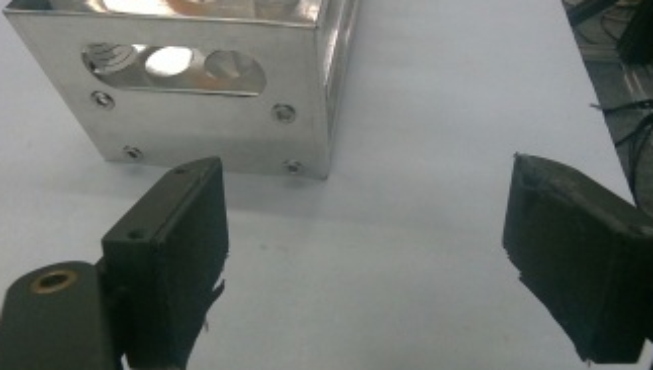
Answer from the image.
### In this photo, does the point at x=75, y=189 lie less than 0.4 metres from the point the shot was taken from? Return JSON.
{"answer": true}

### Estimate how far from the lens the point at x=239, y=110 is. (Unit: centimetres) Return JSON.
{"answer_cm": 16.2}

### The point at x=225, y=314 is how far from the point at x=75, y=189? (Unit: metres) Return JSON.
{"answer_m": 0.092}

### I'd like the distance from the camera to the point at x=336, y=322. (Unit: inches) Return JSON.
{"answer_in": 5.8}

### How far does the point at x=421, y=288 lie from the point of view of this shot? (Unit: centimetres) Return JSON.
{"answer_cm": 15.5}

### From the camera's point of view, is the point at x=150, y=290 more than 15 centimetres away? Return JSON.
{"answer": false}

